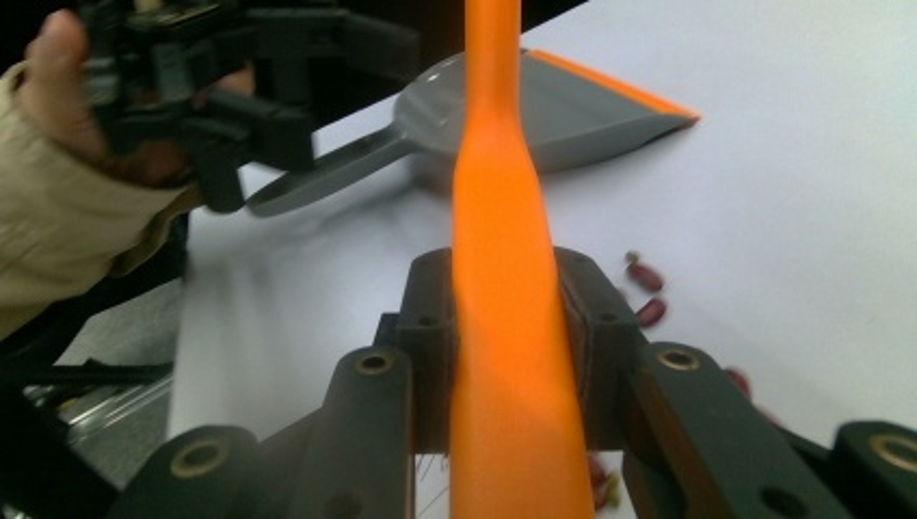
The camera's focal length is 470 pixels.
Query: If someone wrongly assumed the grey handle at pixel [351, 163] and the orange handle at pixel [517, 448] were equally far from the camera, would they overestimate or underestimate how big the orange handle at pixel [517, 448] is compared with the grey handle at pixel [351, 163]?
Options: underestimate | overestimate
Result: overestimate
Query: If I tell a helper to swap the grey handle at pixel [351, 163] with the orange handle at pixel [517, 448], in which direction would they carry the orange handle at pixel [517, 448] across the image, left or right?
Options: right | left
Result: left
Query: If pixels are streamed from the bottom row upward, does the grey handle at pixel [351, 163] arrive before the orange handle at pixel [517, 448]?
Options: yes | no
Result: no
Query: To slide the grey handle at pixel [351, 163] horizontally in the image until it touches the orange handle at pixel [517, 448], which way does the grey handle at pixel [351, 163] move, left or right?
Options: right | left
Result: right
Query: If a ripple spread out evenly in all directions from the camera, which object would it pass first, the grey handle at pixel [351, 163] or the orange handle at pixel [517, 448]?
Options: the grey handle | the orange handle
Result: the orange handle
